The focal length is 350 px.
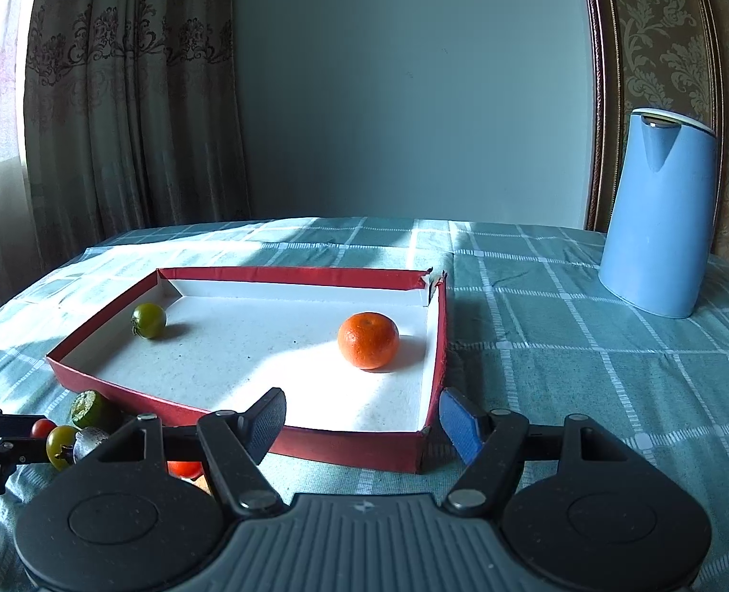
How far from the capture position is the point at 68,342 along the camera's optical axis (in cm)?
24.2

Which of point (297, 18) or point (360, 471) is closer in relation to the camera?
point (360, 471)

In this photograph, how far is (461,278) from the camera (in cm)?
39.1

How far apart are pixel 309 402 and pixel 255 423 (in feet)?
0.456

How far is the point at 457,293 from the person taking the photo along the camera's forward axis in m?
0.360

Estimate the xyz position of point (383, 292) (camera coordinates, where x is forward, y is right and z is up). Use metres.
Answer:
(0.334, 0.017, 0.003)

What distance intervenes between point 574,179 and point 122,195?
128.4 cm

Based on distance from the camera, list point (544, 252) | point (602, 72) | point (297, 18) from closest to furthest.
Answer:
point (544, 252)
point (602, 72)
point (297, 18)

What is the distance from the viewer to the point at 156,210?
3.248 ft

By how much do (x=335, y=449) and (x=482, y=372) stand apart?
0.128 metres

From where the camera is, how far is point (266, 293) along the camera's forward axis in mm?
355

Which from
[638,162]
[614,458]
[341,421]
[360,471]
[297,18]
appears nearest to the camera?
[614,458]

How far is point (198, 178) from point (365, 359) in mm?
1195

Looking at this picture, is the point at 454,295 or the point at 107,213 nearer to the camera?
the point at 454,295

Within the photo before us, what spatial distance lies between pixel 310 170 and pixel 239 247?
30.93 inches

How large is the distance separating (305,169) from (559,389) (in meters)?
1.167

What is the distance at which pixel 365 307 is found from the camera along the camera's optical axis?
33.3cm

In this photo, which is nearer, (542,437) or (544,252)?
(542,437)

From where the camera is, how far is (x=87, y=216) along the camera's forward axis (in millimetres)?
787

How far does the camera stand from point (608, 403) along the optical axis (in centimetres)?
20.3

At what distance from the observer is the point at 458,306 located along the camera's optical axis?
0.334 meters

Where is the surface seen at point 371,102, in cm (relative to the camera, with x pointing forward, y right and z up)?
(101.0, 2.3, 60.8)

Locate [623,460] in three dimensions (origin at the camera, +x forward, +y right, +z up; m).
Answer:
(0.060, 0.060, -0.037)
